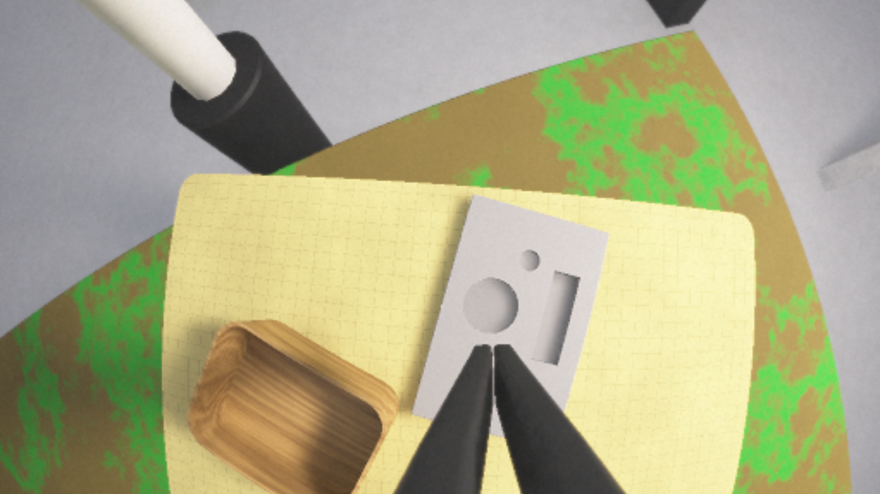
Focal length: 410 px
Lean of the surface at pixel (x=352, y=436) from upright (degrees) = 90
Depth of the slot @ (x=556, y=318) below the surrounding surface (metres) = 0.008
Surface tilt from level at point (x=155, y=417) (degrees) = 1
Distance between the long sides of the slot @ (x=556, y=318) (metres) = 0.018
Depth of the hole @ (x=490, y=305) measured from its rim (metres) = 0.006
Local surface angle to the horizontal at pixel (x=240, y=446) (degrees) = 90
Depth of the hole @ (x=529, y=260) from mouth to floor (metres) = 0.005
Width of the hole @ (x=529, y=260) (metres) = 0.013
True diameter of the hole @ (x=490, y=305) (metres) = 0.035
